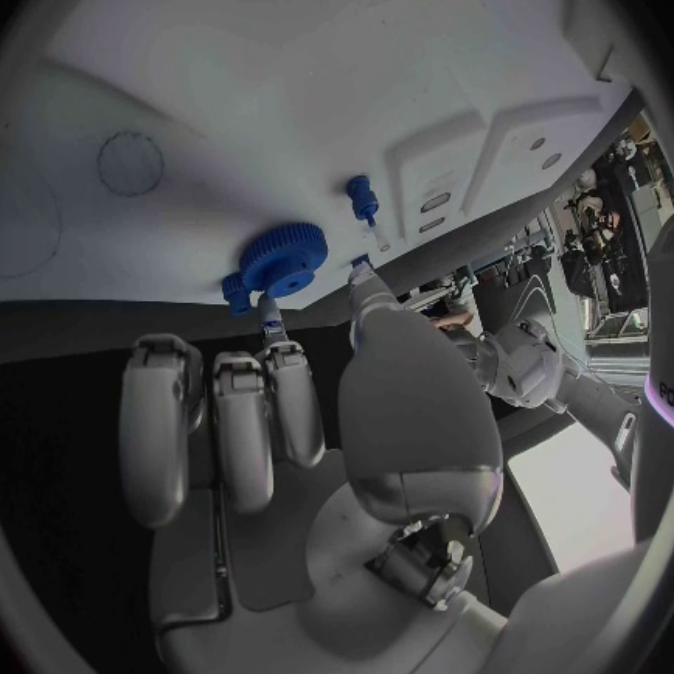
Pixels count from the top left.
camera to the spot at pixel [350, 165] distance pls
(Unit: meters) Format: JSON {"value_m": 0.087}
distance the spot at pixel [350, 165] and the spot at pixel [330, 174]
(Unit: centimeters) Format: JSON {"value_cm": 1.0}
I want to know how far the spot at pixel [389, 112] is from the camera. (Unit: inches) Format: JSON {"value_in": 2.5}
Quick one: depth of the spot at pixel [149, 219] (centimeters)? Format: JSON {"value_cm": 6.1}
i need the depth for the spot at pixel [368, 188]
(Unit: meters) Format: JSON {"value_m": 0.097}
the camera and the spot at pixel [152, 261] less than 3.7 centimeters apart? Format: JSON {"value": false}
